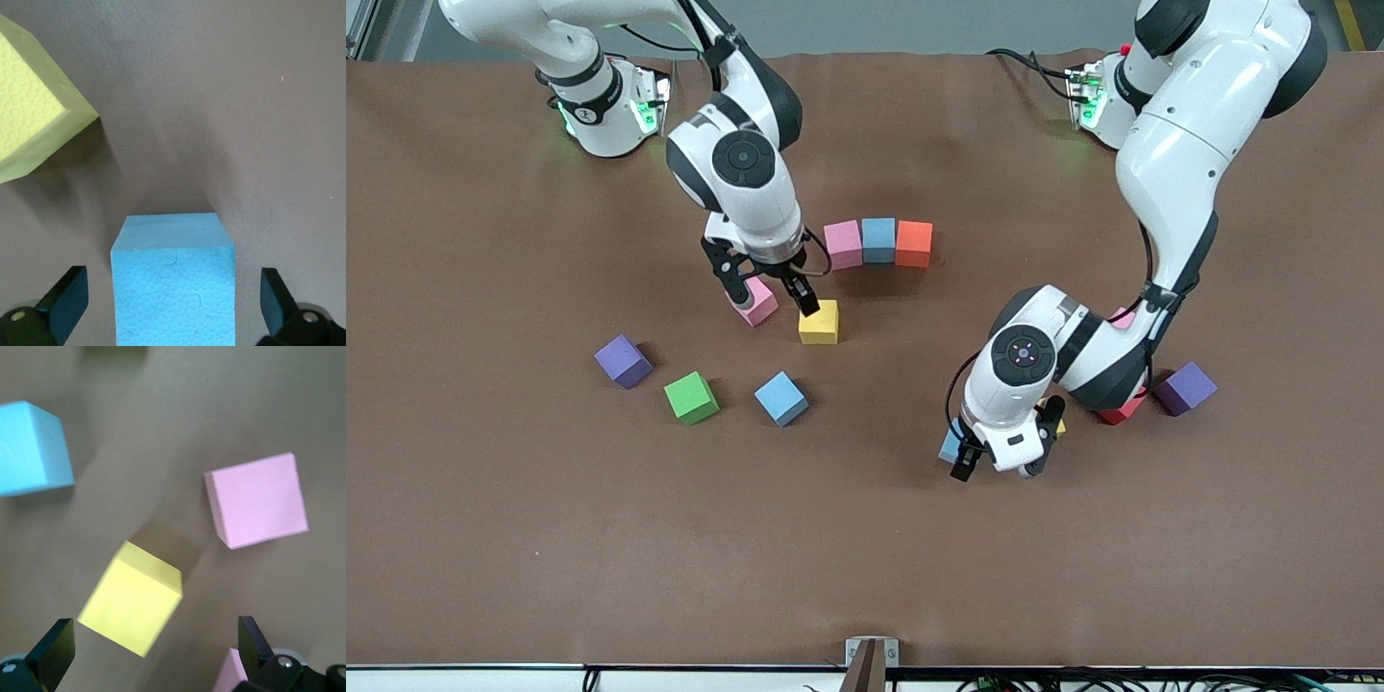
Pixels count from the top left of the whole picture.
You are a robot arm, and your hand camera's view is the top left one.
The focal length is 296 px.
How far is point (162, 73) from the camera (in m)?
0.185
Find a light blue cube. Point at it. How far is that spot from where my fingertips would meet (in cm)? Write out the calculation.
Where the fingertips would meet: pixel (174, 284), depth ≈ 16.4 cm
Light blue cube: pixel (173, 287), depth ≈ 14.0 cm
Forward = object depth − fingertip depth = 14.0 − 16.4 = -2.4 cm
Right of the fingertips ≈ 0.1 cm
Down from the fingertips ≈ -0.7 cm
Total distance = √(forward² + right² + down²) = √((-2.4)² + 0.1² + (-0.7)²) = 2.5 cm
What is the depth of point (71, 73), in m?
0.180
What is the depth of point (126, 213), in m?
0.196
